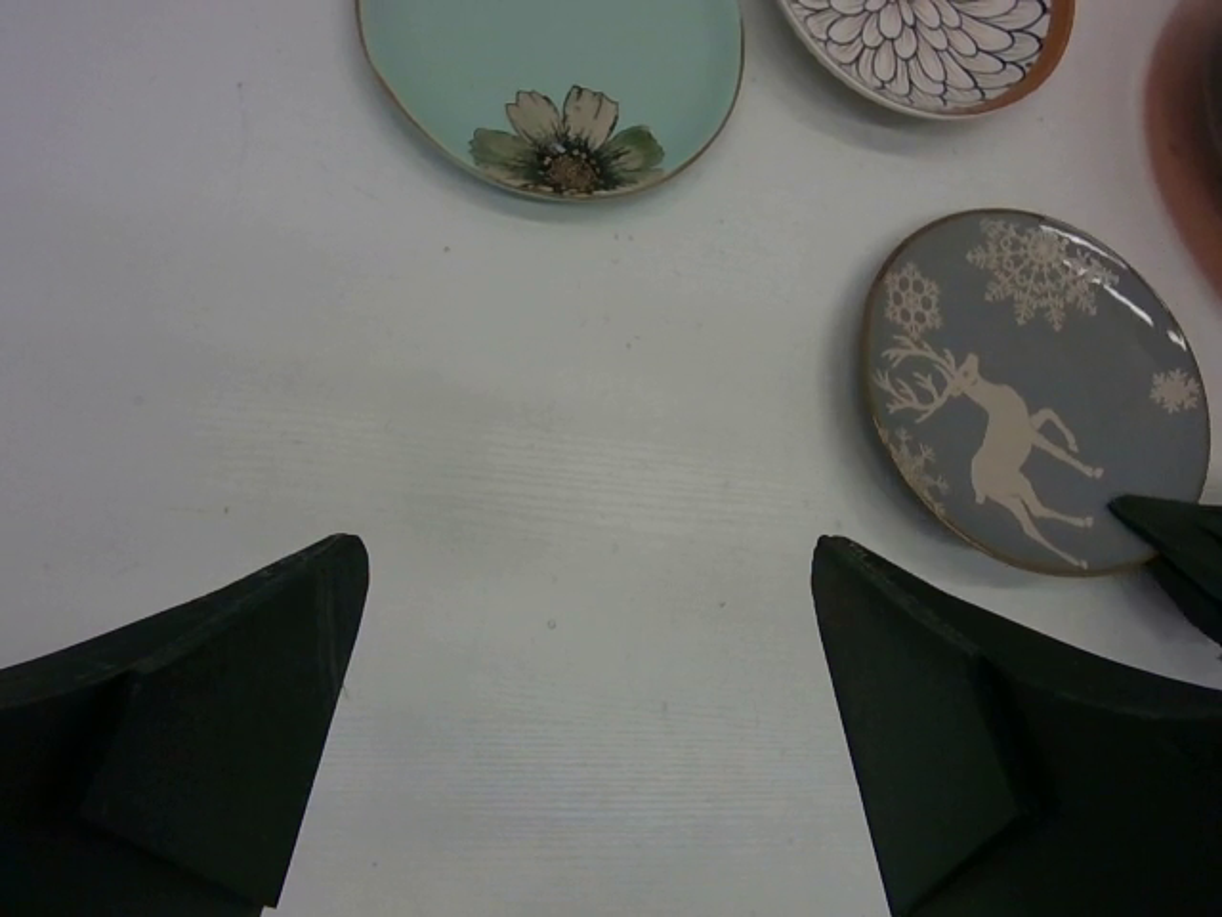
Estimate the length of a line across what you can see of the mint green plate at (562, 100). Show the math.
True span ≈ 17.1 cm
Edge pixels: (396, 100), (734, 100)
Span in the image = 734 − 396 = 338 px
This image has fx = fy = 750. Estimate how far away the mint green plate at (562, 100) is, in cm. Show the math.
Depth = focal length × true span / span in the image = 750 × 17.1 / 338 = 37.9 cm
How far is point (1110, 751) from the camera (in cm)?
6.0
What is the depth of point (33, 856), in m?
0.067
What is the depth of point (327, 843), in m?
0.311
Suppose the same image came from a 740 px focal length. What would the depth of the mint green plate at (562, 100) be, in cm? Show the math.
Depth = focal length × true span / span in the image = 740 × 17.1 / 338 = 37.4 cm
